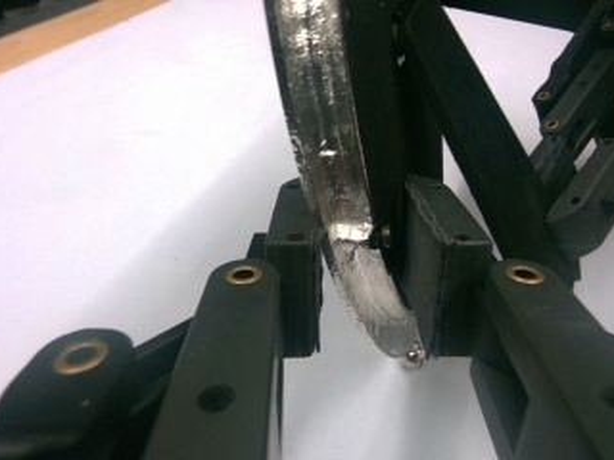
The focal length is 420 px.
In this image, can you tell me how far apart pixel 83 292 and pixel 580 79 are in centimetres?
23.5

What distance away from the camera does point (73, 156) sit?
25.2 cm

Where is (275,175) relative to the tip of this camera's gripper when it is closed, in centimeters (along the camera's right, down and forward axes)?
(-3.0, -2.7, 13.8)

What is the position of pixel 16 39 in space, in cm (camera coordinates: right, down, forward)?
(-26.6, -17.6, 40.0)

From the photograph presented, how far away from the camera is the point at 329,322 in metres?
0.18

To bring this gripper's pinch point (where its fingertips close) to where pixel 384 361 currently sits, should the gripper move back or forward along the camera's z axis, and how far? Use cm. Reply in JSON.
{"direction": "forward", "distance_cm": 5.9}

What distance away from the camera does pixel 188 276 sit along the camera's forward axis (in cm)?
19.3

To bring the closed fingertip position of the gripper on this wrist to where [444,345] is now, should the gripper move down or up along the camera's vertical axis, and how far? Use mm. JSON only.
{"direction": "down", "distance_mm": 29}

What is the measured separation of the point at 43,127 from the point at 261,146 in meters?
0.14

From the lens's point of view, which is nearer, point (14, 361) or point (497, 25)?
point (14, 361)

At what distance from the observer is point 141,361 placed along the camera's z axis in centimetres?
6.6

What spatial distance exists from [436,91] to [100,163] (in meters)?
0.20

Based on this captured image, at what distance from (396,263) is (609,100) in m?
0.14

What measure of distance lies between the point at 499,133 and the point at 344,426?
11.5 cm

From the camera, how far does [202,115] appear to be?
0.940 ft

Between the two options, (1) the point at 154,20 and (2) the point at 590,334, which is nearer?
(2) the point at 590,334

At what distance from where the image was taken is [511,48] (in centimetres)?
38.4

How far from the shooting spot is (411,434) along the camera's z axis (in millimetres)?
146

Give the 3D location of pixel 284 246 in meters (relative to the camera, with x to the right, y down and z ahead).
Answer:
(-0.004, 0.003, 0.081)

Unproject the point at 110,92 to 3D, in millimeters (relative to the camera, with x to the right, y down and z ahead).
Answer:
(-138, -97, 303)

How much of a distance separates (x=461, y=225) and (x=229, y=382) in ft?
0.18

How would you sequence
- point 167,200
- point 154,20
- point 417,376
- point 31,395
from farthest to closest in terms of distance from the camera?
point 154,20 > point 167,200 > point 417,376 > point 31,395

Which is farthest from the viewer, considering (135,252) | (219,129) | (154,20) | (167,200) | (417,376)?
(154,20)

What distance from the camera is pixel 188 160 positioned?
0.829ft

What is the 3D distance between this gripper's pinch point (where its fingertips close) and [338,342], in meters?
0.08

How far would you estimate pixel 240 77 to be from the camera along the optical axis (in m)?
0.33

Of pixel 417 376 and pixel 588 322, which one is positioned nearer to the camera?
pixel 588 322
